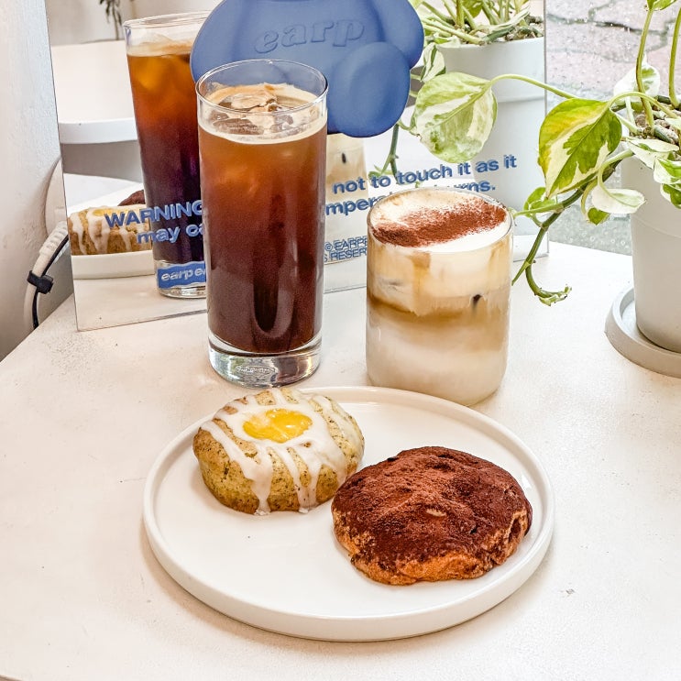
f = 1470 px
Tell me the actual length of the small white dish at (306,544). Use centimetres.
~19.3 centimeters

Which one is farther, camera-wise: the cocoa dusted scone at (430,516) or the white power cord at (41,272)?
the white power cord

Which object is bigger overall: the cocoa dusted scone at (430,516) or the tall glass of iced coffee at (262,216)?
the tall glass of iced coffee

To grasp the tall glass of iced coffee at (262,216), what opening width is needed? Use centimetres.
~6.5 centimeters

